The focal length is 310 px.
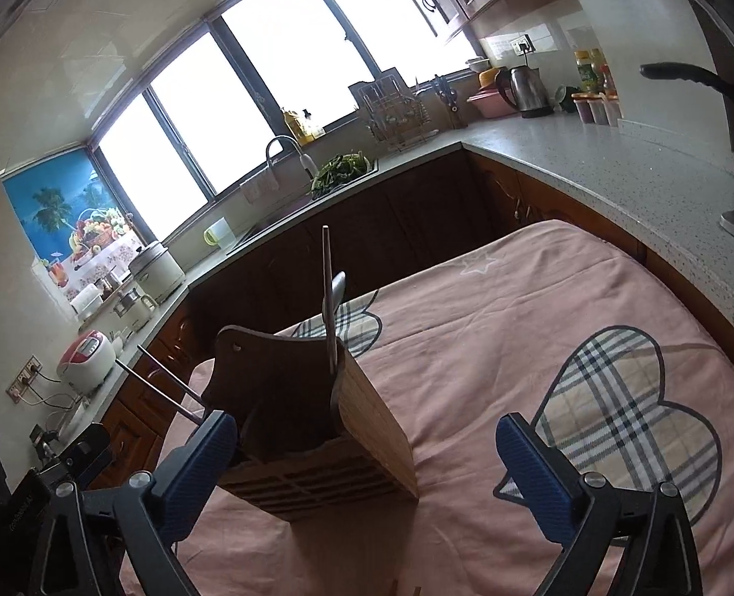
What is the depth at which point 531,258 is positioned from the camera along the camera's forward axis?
1.303 feet

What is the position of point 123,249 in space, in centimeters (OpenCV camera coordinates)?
(-175.7, -39.2, 174.8)

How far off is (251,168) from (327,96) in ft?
2.21

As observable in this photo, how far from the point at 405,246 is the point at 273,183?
901 mm

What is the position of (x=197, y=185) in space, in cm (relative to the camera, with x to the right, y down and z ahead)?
(-116.5, -80.2, 185.0)

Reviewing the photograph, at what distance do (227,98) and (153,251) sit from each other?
42.27 inches

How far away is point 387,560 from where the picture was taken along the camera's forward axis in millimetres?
184

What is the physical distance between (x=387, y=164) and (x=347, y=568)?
1.33 metres

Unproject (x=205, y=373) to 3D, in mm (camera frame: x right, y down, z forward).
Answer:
(-343, 155, 589)

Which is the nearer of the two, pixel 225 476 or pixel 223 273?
pixel 225 476

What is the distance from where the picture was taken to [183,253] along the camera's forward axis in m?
1.93

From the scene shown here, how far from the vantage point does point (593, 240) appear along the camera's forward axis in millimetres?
354

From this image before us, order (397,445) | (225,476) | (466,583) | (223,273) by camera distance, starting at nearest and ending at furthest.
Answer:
1. (466,583)
2. (225,476)
3. (397,445)
4. (223,273)

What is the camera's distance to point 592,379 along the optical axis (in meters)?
0.22

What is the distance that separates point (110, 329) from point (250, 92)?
159.7 centimetres

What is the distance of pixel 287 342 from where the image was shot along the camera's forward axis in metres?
0.21

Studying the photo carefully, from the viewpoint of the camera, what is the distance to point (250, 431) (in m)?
0.18

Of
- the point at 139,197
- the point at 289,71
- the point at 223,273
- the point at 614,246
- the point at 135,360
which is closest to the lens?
the point at 614,246

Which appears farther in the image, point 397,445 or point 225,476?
point 397,445

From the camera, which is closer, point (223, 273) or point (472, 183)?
point (472, 183)

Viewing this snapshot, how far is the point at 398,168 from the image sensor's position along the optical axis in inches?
44.38

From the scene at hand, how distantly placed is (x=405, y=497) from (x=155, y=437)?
1.16 m

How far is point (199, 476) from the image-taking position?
0.07m
